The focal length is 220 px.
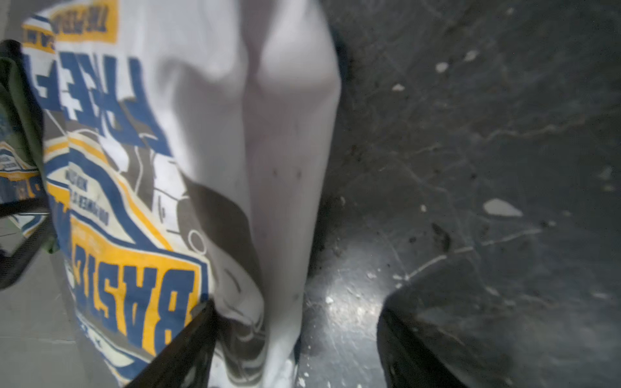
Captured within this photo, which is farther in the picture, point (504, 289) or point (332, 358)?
point (332, 358)

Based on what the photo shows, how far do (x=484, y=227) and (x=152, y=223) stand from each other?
133mm

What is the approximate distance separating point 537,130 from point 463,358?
0.078 m

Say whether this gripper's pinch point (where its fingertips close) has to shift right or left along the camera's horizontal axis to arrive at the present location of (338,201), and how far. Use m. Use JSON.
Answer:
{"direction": "right", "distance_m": 0.018}

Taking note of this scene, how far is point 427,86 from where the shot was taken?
0.074m

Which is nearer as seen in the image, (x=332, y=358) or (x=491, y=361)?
(x=491, y=361)

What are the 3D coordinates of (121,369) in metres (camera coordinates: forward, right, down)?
(0.126, -0.103, 0.096)

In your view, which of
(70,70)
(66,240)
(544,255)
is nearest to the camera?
(544,255)

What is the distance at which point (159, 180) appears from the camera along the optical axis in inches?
3.61

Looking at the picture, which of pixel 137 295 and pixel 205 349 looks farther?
pixel 137 295

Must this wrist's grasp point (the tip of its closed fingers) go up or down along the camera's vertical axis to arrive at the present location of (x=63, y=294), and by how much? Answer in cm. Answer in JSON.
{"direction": "down", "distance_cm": 14.6}

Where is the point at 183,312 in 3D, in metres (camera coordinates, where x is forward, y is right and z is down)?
(0.102, -0.054, 0.052)

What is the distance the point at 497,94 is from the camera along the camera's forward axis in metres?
0.065

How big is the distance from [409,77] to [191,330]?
0.114 metres

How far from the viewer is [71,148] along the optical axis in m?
0.123

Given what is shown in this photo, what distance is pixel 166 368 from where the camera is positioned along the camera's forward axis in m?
0.063

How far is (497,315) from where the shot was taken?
0.074 meters

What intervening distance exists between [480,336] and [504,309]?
0.042 ft

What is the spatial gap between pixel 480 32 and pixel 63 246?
0.244m

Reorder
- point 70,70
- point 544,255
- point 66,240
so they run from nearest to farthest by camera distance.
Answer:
point 544,255
point 70,70
point 66,240

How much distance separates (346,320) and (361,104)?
93 millimetres

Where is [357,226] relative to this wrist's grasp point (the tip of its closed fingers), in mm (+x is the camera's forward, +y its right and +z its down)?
(0, 26, -37)

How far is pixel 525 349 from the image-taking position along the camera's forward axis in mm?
72

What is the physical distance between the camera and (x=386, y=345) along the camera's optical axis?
0.274 feet

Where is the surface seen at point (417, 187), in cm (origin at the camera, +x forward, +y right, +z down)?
(8.0, 4.4, -0.2)

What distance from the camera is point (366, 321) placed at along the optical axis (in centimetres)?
10.0

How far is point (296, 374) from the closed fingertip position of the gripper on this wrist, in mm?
59
